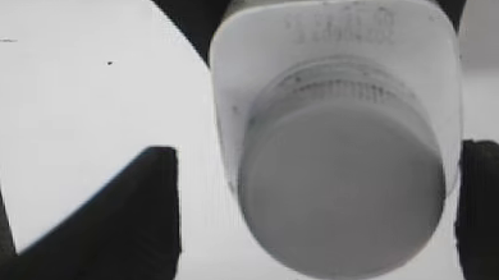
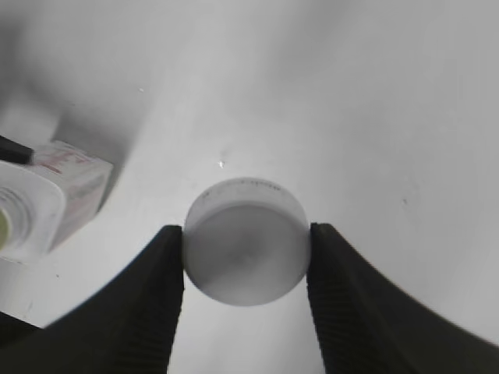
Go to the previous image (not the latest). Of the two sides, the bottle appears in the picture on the right.
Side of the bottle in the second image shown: left.
